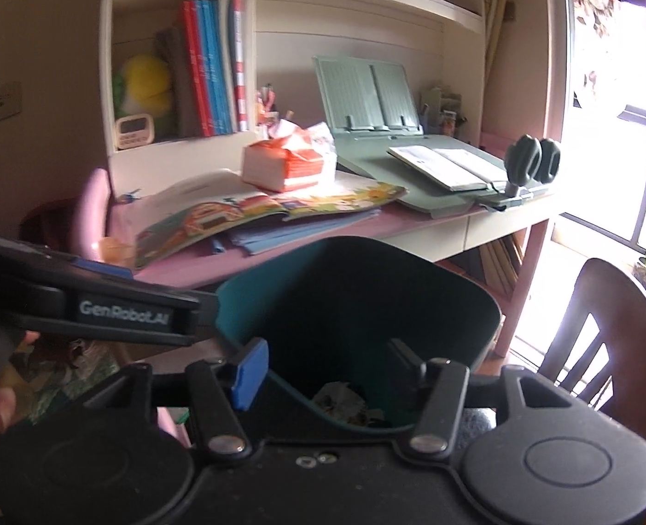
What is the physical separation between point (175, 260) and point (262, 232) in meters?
0.107

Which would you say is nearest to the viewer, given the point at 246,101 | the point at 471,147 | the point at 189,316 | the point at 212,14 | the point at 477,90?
the point at 189,316

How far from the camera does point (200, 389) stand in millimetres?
77

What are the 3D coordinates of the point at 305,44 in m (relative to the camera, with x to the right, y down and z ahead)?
(-0.050, -0.588, 0.797)

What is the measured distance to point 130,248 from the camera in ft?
1.236

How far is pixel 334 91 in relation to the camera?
2.581ft

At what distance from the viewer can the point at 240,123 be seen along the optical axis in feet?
2.082

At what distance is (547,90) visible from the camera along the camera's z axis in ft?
2.815

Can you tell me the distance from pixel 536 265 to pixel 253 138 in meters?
0.973

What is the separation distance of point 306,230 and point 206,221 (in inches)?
4.79

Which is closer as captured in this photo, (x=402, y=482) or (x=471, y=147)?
(x=402, y=482)

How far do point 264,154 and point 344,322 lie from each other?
0.263 m

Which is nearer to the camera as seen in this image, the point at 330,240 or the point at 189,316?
the point at 189,316

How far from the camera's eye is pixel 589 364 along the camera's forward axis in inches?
12.64

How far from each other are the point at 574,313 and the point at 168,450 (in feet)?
1.628

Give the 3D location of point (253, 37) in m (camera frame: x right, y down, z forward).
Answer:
(-0.142, -0.452, 0.573)

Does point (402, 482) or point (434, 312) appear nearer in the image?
point (402, 482)

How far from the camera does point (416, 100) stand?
3.439 ft

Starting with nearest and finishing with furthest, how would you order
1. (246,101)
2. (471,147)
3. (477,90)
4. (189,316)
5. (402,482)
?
(402,482), (189,316), (246,101), (471,147), (477,90)

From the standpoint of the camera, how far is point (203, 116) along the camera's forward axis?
0.589 metres

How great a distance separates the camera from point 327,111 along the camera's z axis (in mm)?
781

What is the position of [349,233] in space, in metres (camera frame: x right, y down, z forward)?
(0.033, -0.037, 0.435)

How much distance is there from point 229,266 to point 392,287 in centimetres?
19.3
